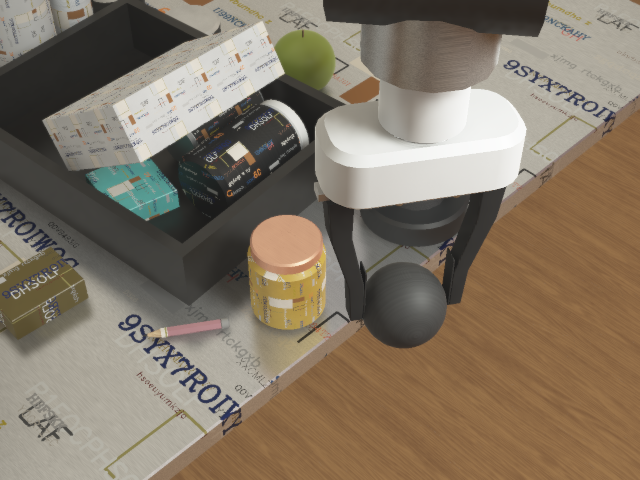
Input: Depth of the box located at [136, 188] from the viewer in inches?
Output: Around 45.7 in.
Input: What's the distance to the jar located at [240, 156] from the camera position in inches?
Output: Around 44.1 in.
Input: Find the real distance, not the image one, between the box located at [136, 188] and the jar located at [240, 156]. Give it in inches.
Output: Around 5.2 in.
